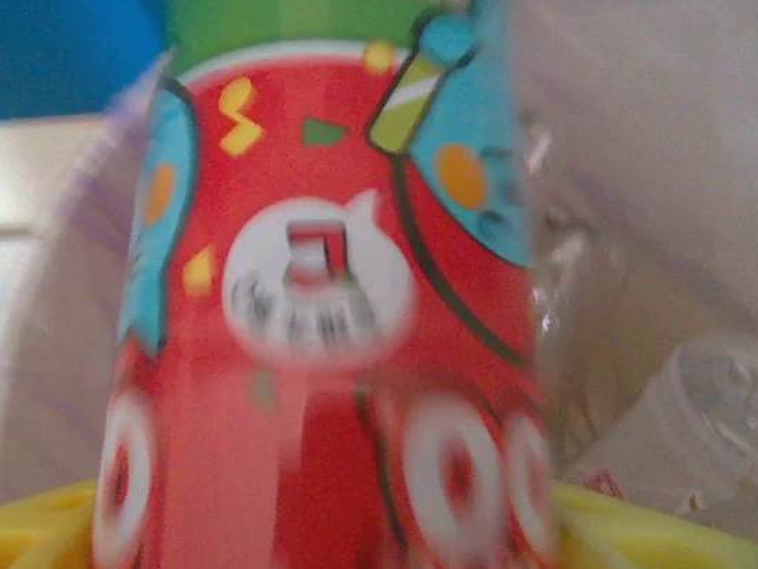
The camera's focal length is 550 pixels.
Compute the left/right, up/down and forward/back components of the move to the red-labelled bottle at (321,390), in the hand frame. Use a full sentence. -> Reaching the red-labelled bottle means the fingers travel 0.1 cm left, 3.6 cm up and 1.7 cm back.
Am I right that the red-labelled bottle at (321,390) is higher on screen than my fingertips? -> Yes.
